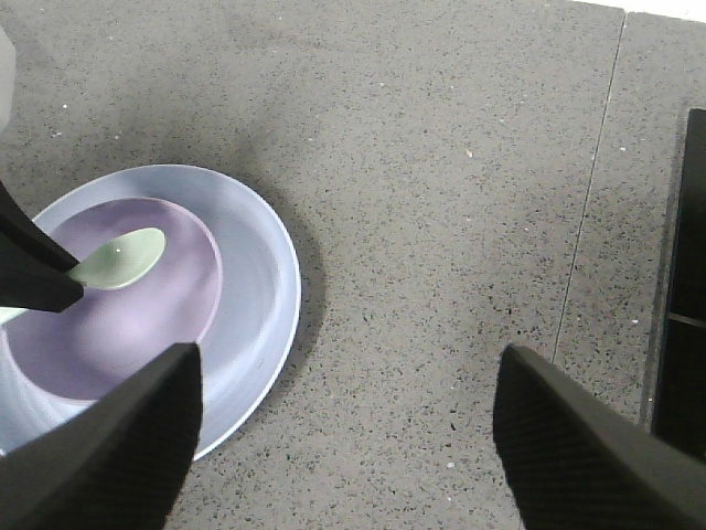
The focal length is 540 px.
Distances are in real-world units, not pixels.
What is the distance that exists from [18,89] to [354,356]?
1.380ft

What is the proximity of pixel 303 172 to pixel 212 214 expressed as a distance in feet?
0.255

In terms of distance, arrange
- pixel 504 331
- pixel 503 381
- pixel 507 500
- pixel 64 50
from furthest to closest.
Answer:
pixel 64 50 > pixel 504 331 > pixel 507 500 > pixel 503 381

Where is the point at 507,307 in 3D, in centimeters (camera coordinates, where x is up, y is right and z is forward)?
(-3.9, 10.0, 35.5)

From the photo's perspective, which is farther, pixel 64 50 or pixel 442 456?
pixel 64 50

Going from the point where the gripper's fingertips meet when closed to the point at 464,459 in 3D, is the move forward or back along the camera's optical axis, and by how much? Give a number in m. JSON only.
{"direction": "forward", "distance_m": 0.192}

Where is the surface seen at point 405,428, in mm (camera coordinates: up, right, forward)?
(-107, 31, 324)

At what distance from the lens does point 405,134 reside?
1.435 feet

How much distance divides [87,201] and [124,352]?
5.09 inches

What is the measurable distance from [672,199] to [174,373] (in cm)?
38.6

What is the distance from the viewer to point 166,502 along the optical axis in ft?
0.329

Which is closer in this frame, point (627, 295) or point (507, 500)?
point (507, 500)

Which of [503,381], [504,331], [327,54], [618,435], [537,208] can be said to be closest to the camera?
[618,435]

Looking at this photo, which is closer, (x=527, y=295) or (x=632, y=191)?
(x=527, y=295)

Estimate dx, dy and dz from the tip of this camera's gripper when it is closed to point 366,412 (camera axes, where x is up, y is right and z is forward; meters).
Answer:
(-0.069, 0.008, 0.211)

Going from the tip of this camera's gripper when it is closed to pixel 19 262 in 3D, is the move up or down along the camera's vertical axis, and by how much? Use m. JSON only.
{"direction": "up", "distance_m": 0.023}

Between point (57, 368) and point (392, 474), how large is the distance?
205 millimetres

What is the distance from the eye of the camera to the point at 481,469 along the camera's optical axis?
1.016 feet

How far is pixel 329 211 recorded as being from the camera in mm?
407

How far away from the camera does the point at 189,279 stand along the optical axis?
14.63 inches

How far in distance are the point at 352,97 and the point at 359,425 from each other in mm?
270

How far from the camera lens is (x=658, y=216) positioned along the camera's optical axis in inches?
14.94

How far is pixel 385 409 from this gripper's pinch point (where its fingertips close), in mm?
222

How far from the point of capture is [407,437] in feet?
1.056

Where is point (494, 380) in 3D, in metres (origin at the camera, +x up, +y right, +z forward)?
(-0.080, 0.086, 0.333)

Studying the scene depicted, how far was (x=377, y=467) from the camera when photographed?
316 millimetres

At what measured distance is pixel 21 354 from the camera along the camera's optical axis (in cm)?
31.7
